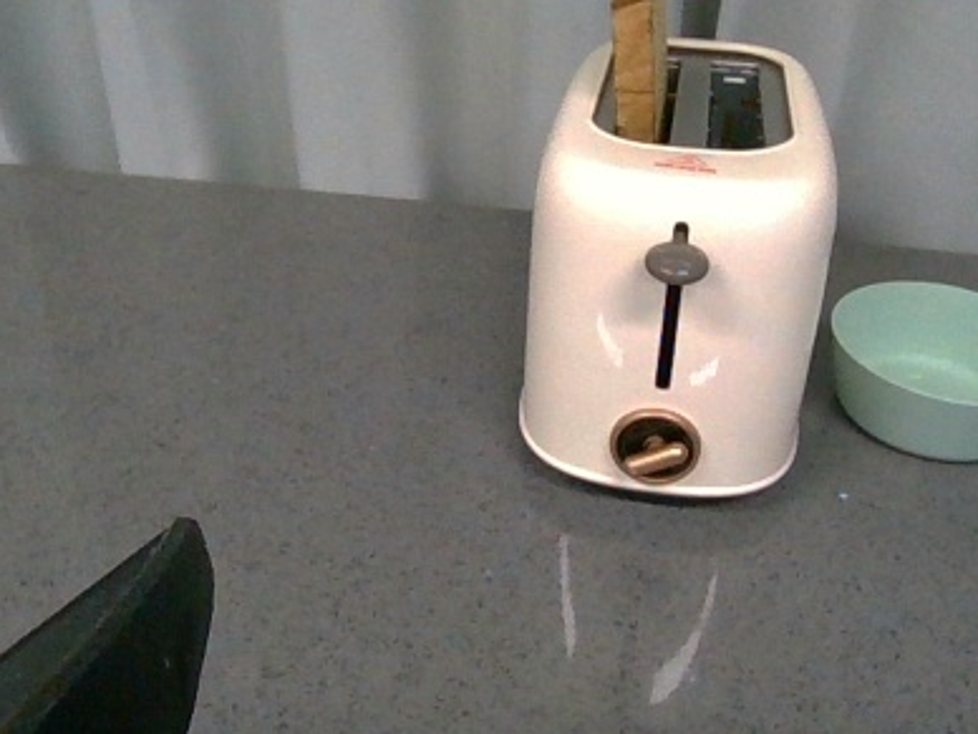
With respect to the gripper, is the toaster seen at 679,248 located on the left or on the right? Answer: Easy: right.
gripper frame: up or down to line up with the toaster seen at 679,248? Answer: Go down.
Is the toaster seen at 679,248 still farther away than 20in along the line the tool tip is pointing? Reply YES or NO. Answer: NO.
